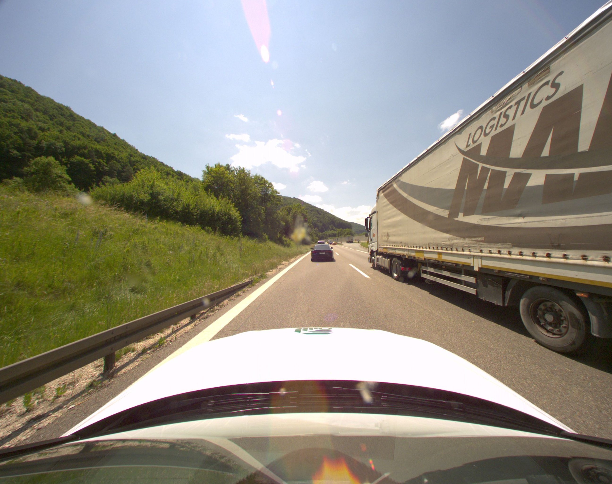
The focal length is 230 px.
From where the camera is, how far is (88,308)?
5215 mm

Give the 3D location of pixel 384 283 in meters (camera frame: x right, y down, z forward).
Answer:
(2.77, 1.55, 8.50)

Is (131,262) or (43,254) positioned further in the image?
(131,262)

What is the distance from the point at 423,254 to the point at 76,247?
10943 mm

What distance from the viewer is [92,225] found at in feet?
32.0

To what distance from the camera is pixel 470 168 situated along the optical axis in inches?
180

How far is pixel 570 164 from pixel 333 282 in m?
6.84

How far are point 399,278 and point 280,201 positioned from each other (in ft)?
149

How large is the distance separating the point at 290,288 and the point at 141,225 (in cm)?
1006

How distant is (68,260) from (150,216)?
55.6 feet

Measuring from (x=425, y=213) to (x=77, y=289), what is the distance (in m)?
9.49

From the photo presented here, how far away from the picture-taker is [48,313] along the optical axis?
181 inches

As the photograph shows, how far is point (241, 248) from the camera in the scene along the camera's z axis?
2020 cm

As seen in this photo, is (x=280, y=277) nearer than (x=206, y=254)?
Yes

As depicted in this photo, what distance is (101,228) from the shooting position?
933 cm

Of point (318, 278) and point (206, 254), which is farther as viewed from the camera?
point (206, 254)

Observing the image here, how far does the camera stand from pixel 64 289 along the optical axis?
18.9 ft

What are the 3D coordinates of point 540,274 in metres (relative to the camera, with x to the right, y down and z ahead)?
(3.23, 0.47, 3.22)

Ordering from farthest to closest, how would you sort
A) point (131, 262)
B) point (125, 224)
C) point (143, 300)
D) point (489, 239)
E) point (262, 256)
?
point (262, 256)
point (125, 224)
point (131, 262)
point (143, 300)
point (489, 239)

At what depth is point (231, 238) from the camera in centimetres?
2592

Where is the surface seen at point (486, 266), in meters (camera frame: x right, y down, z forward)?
(3.24, 0.47, 4.21)

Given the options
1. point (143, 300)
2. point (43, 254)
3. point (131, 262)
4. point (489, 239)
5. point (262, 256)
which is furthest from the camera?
point (262, 256)

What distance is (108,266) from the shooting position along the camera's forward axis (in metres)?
7.52
